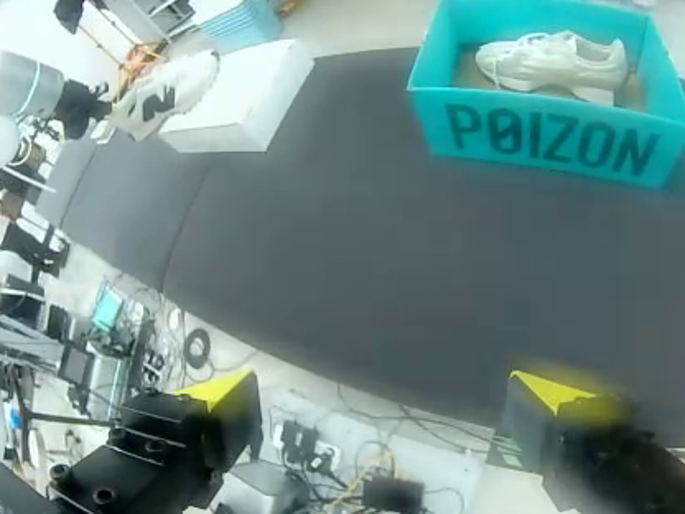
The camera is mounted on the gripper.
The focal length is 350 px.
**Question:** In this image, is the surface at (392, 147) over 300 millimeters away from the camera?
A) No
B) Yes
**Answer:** B

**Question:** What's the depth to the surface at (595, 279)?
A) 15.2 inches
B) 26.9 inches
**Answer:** A

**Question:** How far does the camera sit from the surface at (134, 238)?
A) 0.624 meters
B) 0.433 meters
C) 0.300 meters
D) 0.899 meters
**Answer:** D

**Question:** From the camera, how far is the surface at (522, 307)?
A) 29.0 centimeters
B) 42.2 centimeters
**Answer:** B

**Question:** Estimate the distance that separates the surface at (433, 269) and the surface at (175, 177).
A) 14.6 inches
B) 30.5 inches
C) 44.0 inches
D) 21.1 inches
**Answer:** B

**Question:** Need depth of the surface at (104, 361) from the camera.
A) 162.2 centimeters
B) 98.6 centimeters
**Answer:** A

